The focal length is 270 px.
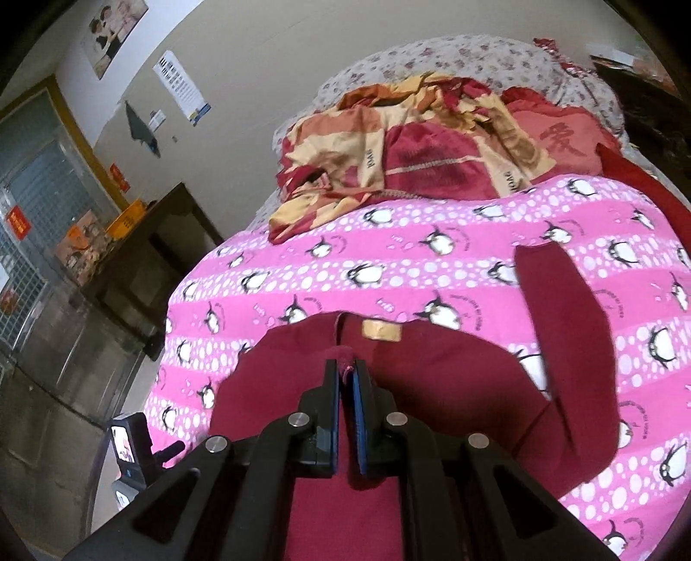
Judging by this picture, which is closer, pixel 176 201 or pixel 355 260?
pixel 355 260

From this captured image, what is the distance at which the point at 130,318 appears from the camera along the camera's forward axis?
5.647 ft

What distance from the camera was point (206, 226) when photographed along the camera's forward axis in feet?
5.63

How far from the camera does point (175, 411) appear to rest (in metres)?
0.39

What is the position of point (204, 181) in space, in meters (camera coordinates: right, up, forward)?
(-0.884, 0.756, 1.438)

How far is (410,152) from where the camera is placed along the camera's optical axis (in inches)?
22.94

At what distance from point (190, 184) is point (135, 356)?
1.55 meters

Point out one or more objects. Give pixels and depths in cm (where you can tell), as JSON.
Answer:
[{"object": "tan neck label", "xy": [383, 330], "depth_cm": 27.5}, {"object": "dark red garment", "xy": [431, 379], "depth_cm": 24.0}, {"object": "stand", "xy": [130, 448]}, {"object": "floral pillow", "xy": [454, 61]}, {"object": "dark wooden table", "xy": [147, 267], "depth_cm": 194.6}, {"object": "pink penguin-print sheet", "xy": [388, 277], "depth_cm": 34.4}]

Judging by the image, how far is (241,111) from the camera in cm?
104.0

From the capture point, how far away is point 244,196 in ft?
4.89

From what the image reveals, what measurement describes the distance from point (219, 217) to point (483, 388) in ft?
6.20

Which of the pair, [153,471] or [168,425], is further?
[168,425]

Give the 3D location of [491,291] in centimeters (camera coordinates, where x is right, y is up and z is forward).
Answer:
(17.3, 0.7, 27.1)

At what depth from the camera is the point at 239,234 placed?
691 mm

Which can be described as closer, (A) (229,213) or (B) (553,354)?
(B) (553,354)

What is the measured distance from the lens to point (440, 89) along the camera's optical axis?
0.52 m

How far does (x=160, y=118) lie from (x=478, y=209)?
5.903 feet

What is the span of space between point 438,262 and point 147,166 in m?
2.08
